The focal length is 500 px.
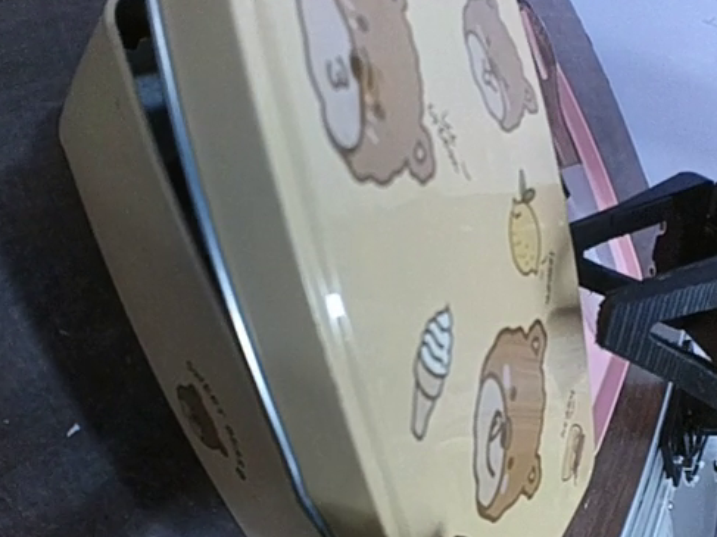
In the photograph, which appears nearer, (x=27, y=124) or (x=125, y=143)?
(x=125, y=143)

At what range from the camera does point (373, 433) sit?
0.076m

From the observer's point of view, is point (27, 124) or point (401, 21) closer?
point (401, 21)

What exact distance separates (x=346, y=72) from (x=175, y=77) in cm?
2.7

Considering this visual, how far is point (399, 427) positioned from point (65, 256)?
93 mm

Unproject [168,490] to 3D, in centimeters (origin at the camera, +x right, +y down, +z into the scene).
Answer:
(-5.1, 5.8, 11.5)

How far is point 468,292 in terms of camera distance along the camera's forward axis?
101 millimetres

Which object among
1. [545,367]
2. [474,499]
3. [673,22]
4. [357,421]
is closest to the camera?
[357,421]

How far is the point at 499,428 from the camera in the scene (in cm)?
11.0

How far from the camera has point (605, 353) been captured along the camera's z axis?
0.314 m

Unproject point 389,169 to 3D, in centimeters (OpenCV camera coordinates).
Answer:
(0.5, -1.7, 8.4)

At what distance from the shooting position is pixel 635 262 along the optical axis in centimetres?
40.1

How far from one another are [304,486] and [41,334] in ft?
0.249

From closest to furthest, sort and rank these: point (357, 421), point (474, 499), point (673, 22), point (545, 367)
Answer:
1. point (357, 421)
2. point (474, 499)
3. point (545, 367)
4. point (673, 22)

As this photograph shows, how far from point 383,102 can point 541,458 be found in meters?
0.109

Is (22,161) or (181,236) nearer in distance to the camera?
(181,236)

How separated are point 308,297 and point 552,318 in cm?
9.5

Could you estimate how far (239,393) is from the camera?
0.296 ft

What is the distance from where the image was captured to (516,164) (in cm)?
12.4

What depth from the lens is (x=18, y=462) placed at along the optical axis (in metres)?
0.092

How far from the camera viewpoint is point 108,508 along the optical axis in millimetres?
104

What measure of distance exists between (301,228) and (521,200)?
7.7 centimetres

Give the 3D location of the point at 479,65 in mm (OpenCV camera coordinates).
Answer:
(29, -51, 114)
